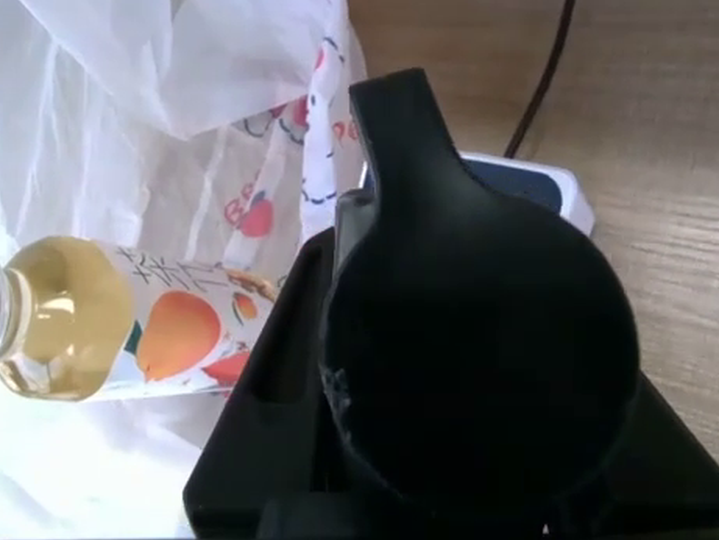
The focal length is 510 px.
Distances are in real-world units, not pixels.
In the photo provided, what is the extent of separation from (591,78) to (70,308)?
0.252 metres

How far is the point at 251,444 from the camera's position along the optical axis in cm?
7.4

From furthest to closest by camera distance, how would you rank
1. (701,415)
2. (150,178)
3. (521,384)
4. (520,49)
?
(150,178), (520,49), (701,415), (521,384)

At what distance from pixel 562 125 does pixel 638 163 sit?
4.0cm

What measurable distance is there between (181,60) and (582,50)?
22.0 centimetres

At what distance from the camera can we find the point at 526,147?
0.249 metres

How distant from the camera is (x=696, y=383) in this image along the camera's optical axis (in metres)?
0.197

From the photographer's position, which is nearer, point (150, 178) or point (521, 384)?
point (521, 384)

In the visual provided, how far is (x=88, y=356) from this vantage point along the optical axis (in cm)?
20.2

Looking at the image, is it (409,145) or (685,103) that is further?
(685,103)

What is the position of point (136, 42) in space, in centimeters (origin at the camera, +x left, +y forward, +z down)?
(12.1, 27.8, -12.4)

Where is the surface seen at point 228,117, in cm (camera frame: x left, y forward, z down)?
(8.2, 32.1, -9.6)

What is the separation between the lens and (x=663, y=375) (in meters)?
0.203

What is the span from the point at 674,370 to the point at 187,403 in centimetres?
26.4

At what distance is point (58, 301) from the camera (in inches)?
7.77

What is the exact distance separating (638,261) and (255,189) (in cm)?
22.7

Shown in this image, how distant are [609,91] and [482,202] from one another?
212 mm

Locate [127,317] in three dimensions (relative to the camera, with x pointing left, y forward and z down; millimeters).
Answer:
(97, 215, 20)

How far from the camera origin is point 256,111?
31.6 cm

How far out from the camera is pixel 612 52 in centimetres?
23.8

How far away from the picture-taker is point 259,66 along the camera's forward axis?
29.3 cm

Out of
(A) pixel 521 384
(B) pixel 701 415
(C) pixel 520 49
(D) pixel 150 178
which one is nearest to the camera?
(A) pixel 521 384
